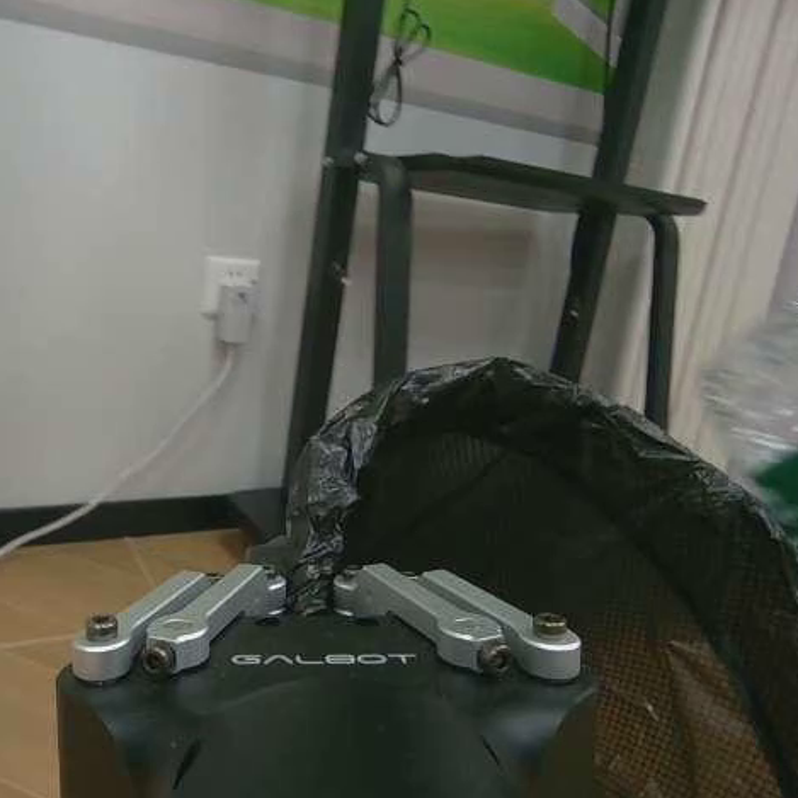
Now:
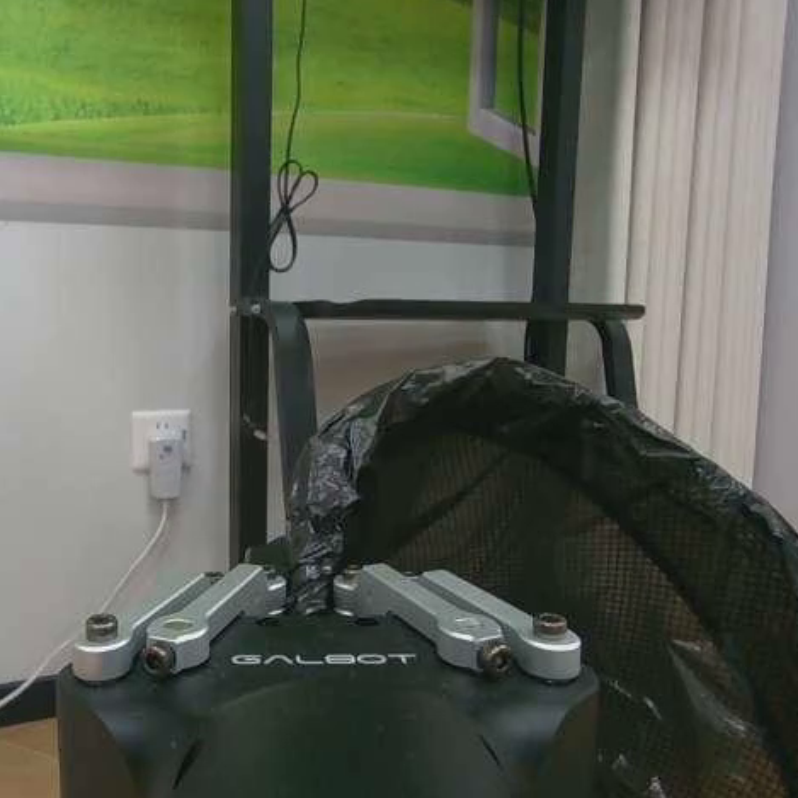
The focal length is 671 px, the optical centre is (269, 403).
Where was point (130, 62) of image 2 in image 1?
out of view
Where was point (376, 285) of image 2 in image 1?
hidden
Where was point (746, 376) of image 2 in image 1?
[761, 294]
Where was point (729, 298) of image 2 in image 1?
[762, 217]
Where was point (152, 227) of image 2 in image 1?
[247, 69]
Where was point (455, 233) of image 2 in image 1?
[523, 121]
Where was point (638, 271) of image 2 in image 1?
[691, 178]
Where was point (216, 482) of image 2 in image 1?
[277, 336]
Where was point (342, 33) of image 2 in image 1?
out of view
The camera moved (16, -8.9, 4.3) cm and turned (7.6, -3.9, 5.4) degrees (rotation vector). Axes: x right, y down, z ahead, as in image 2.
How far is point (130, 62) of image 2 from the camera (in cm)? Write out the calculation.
Match in image 1: out of view, so can't triangulate
Estimated depth ≈ 89.4 cm
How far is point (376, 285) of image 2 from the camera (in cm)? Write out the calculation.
Match in image 1: hidden, so can't triangulate
Estimated depth ≈ 107.4 cm
